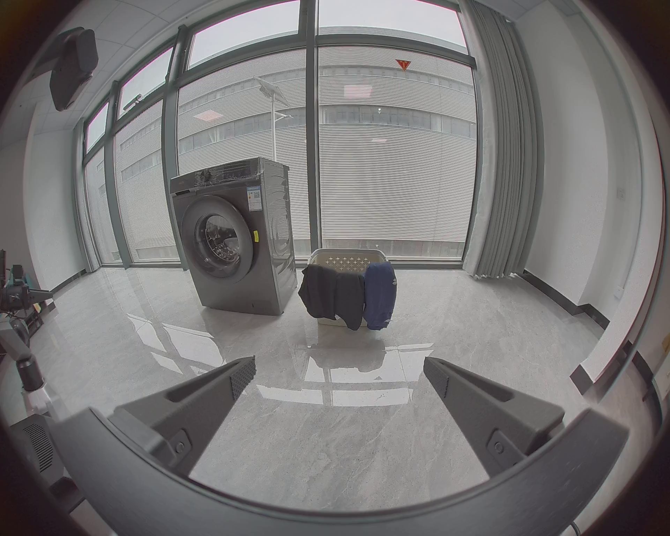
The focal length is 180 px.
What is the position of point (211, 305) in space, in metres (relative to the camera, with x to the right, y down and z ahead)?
(-0.798, 0.244, 1.029)

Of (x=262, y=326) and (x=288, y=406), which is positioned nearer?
(x=288, y=406)

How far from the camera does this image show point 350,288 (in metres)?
0.783

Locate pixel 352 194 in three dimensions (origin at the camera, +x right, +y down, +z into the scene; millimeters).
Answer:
(143, -617, 1451)

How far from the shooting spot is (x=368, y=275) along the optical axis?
0.765 m

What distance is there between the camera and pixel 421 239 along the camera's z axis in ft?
5.191

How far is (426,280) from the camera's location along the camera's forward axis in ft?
4.556

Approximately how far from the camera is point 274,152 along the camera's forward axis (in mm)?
1306

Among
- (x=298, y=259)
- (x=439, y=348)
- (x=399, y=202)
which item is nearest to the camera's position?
(x=439, y=348)

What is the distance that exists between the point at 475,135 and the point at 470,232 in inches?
36.42

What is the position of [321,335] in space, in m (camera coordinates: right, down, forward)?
(-0.068, 0.341, 0.878)

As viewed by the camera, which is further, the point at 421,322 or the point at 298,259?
the point at 298,259

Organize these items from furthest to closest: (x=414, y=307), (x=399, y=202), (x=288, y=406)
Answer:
1. (x=399, y=202)
2. (x=414, y=307)
3. (x=288, y=406)

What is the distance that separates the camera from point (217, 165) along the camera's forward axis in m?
0.687

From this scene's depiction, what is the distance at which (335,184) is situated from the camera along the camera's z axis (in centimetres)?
142.2

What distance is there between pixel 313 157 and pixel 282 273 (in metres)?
0.878

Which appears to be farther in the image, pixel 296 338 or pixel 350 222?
pixel 350 222

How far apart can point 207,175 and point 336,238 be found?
1.119m

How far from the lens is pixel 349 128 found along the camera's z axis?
48.43 inches

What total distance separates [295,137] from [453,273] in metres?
1.812

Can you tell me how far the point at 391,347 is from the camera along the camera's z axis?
2.601 ft

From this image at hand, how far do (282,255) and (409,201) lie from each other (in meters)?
1.154

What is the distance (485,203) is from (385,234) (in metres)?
0.892
